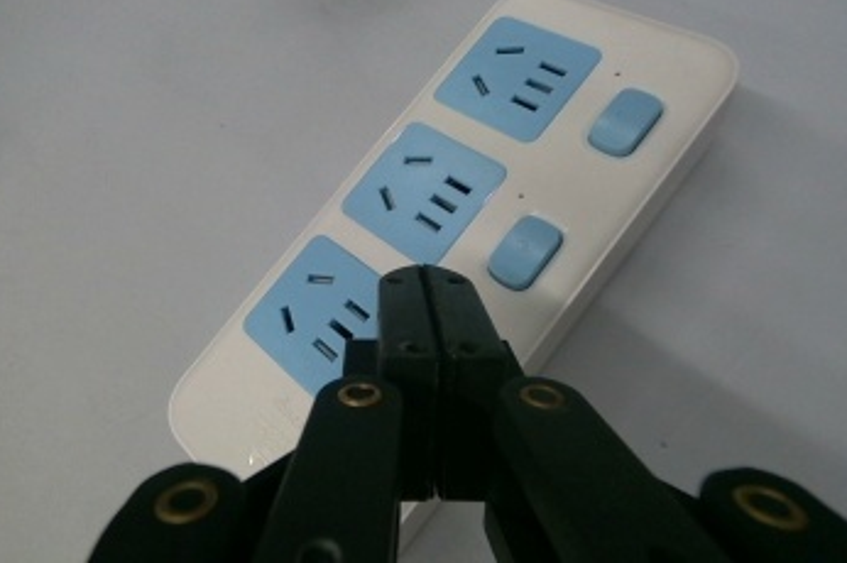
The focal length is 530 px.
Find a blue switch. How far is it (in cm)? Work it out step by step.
Position in the image: (525, 253)
Endpoints: (500, 283), (546, 223)
Apparent size = √((546 − 500)² + (283 − 223)²) = 76 px
Real size ≈ 1.8 cm
Depth = focal length × real size / apparent size = 530 × 1.8 / 76 = 12.6 cm
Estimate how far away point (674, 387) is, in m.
0.133
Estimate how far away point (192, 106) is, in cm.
22.7
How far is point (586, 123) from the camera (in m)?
0.135
